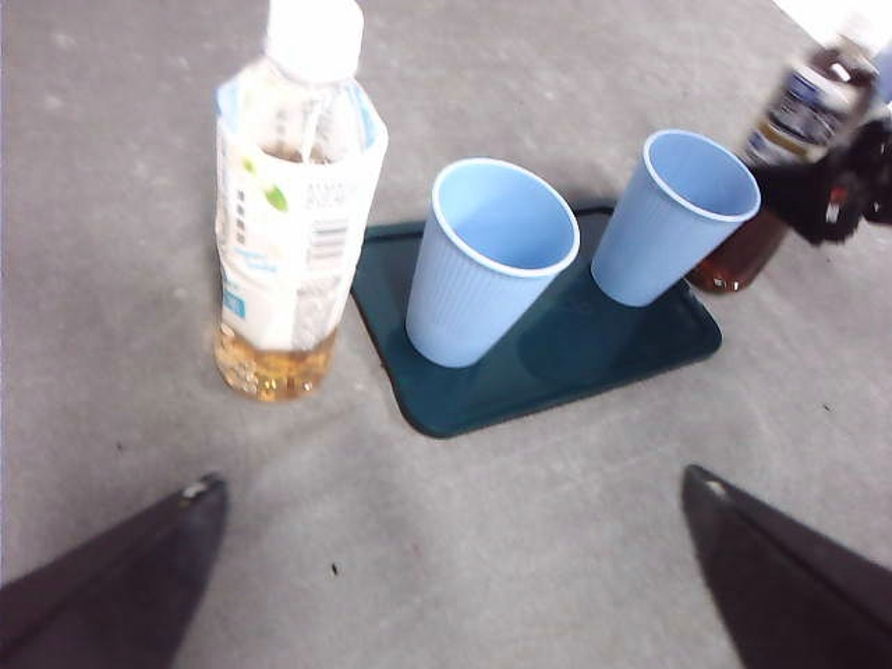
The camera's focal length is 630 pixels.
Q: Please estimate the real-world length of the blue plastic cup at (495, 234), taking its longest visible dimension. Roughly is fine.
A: 12 cm.
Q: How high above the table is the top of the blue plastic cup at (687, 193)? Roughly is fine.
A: 11 cm.
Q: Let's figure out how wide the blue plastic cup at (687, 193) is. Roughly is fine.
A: 7 cm.
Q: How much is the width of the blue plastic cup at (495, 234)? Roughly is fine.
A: 7 cm.
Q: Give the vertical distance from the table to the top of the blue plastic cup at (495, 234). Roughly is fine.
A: 11 cm.
